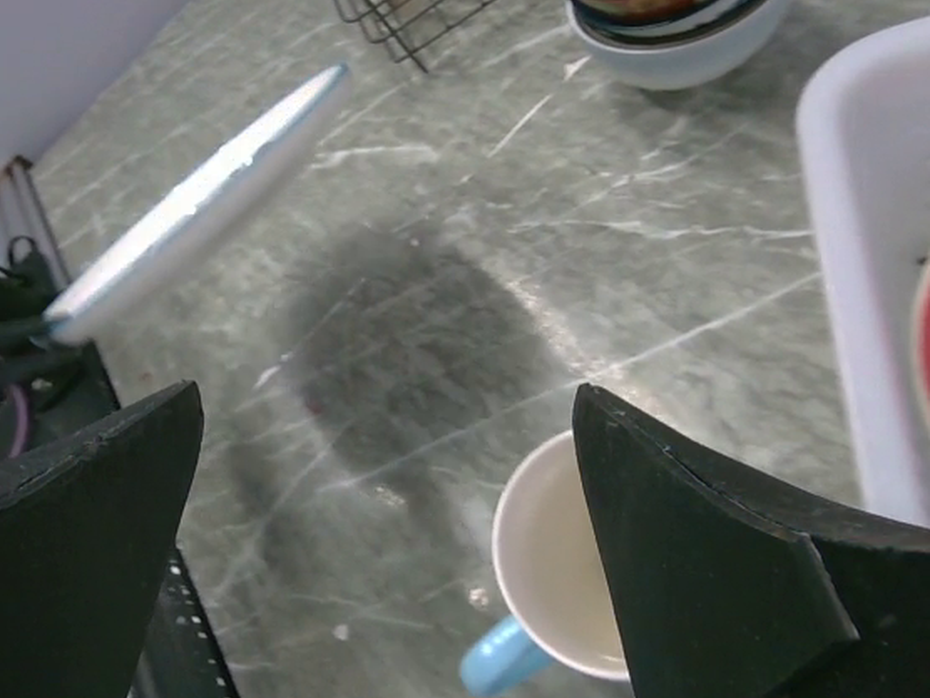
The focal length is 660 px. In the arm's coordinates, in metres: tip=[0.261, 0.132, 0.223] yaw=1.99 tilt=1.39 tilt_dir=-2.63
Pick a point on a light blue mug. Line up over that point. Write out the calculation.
Light blue mug: pixel (546, 551)
Going straight down, the gripper lands at: (556, 512)
Gap right in the picture ≈ -0.008 m
Gap up in the picture ≈ -0.013 m
Picture right, in the arm's axes = (cos(yaw), sin(yaw)) = (cos(1.99), sin(1.99)) = (-0.407, 0.913)
Picture up, in the arm's axes = (-sin(yaw), cos(yaw)) = (-0.913, -0.407)
Move = gap right * picture right + gap up * picture up = -0.008 * (-0.407, 0.913) + (-0.013) * (-0.913, -0.407) = (0.015, -0.002) m
New position = tip + move = (0.261, 0.132) + (0.015, -0.002) = (0.276, 0.130) m
Length of the move = sqrt(0.015^2 + (-0.002)^2) = 0.015 m
Already lined up (within 0.02 m)? 0.015 < 0.02, so yes
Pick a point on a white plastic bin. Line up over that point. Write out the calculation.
White plastic bin: pixel (865, 104)
Going straight down, the gripper lands at: (556, 512)
Gap right in the picture ≈ 0.140 m
Gap up in the picture ≈ 0.135 m
Picture right, in the arm's axes = (cos(yaw), sin(yaw)) = (cos(1.99), sin(1.99)) = (-0.407, 0.913)
Picture up, in the arm's axes = (-sin(yaw), cos(yaw)) = (-0.913, -0.407)
Move = gap right * picture right + gap up * picture up = 0.140 * (-0.407, 0.913) + 0.135 * (-0.913, -0.407) = (-0.180, 0.073) m
New position = tip + move = (0.261, 0.132) + (-0.180, 0.073) = (0.081, 0.205) m
Length of the move = sqrt((-0.180)^2 + 0.073^2) = 0.194 m
Already lined up (within 0.02 m)? 0.194 >= 0.02, so no
